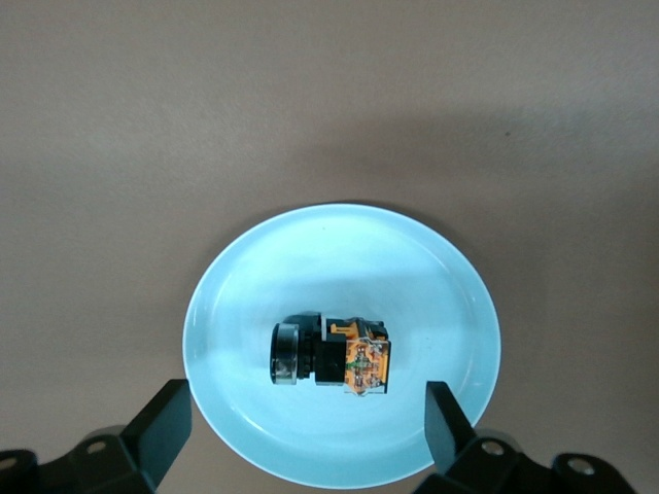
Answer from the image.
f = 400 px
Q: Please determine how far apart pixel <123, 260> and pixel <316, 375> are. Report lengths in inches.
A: 5.3 inches
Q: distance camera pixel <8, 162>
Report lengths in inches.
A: 8.9 inches
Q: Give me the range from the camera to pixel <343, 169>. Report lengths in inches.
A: 8.8 inches
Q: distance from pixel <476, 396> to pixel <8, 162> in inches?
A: 12.1 inches
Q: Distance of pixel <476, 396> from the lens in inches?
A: 9.5 inches
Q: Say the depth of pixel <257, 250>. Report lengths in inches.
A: 8.9 inches
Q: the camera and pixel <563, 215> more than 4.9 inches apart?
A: Yes
